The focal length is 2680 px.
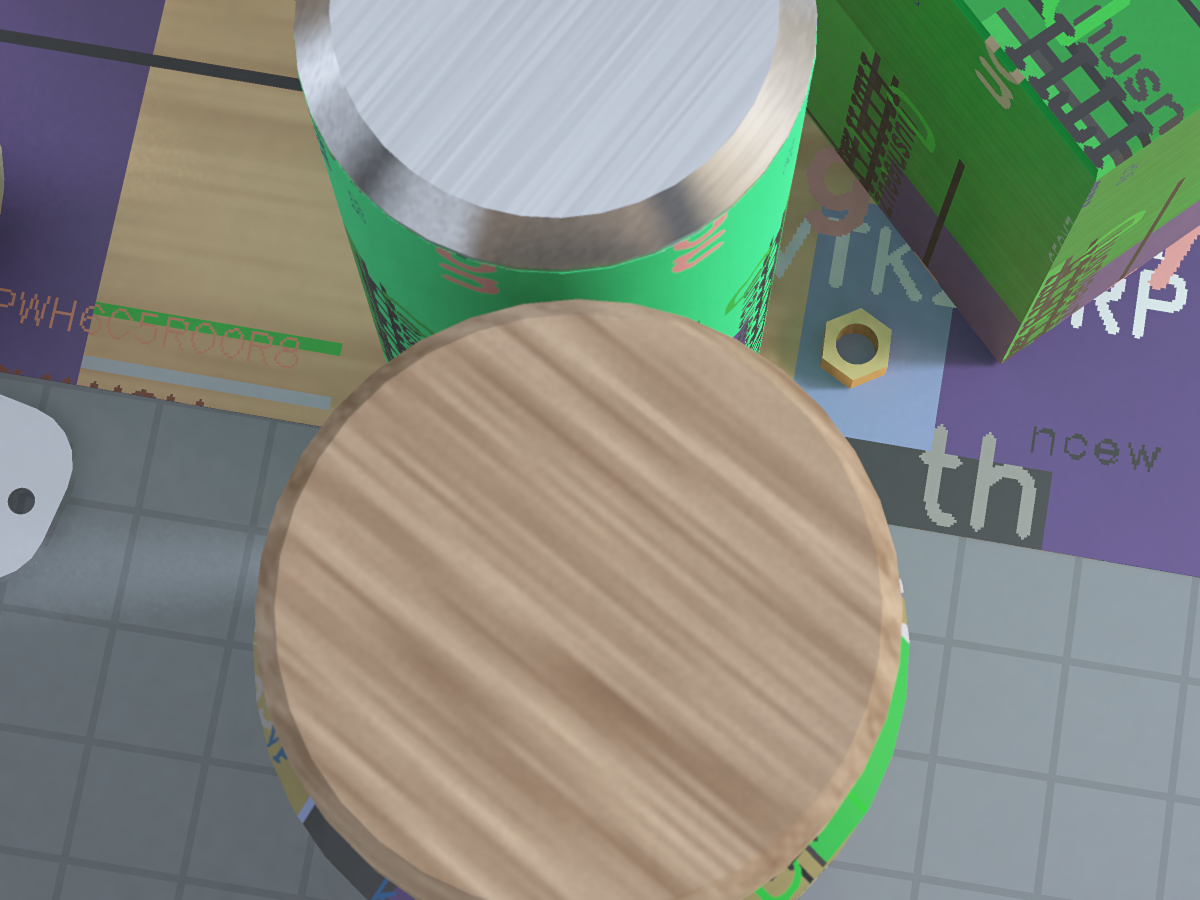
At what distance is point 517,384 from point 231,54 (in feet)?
0.598

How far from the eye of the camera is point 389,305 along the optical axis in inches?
12.08

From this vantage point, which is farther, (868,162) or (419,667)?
(868,162)

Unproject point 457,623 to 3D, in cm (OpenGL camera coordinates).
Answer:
(-1.3, -1.5, -23.7)

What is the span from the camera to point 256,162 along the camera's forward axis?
0.405m

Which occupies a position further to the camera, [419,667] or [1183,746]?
[1183,746]

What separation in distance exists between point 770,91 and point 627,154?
0.016m

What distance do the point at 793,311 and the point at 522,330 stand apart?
0.525 ft

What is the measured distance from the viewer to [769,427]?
0.241 meters

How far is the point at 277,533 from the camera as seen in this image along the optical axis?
240 millimetres

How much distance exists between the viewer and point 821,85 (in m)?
0.390

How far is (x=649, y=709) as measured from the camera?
235 millimetres

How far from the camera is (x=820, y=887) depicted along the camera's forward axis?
0.379 m

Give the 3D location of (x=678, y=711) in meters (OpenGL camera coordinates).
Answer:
(0.007, -0.023, -0.235)

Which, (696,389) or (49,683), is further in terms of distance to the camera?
(49,683)

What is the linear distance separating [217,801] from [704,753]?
0.535 feet

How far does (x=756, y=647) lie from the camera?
236 millimetres
